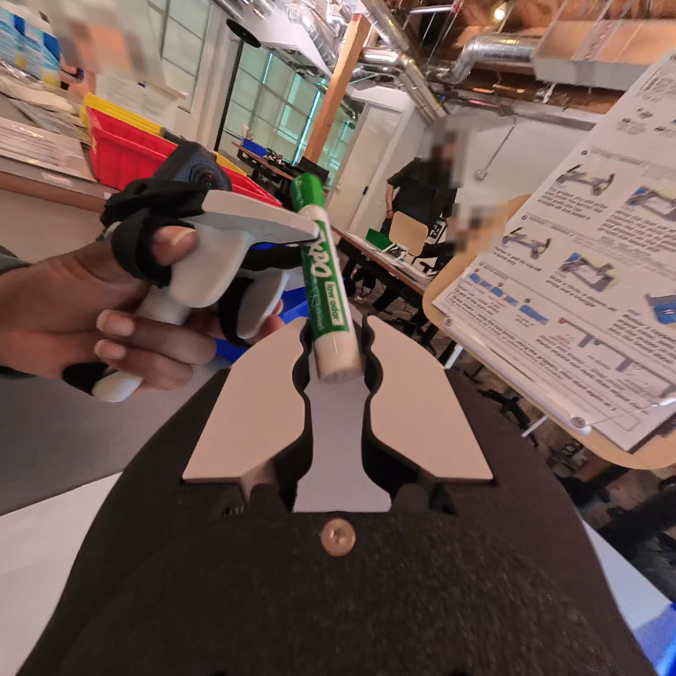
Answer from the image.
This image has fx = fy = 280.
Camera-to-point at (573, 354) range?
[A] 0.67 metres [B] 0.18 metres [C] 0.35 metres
[C]
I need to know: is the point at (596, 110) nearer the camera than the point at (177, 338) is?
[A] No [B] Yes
[A]
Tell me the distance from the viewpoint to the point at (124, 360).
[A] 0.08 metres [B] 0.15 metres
[B]
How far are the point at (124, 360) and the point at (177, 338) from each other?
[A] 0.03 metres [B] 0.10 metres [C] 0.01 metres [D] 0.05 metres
[A]
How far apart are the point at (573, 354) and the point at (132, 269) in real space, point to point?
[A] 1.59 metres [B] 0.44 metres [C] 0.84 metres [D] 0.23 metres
[B]
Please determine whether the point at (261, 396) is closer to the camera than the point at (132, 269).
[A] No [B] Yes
[B]
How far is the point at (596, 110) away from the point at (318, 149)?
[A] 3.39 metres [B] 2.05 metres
[A]
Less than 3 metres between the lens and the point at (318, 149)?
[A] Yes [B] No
[B]
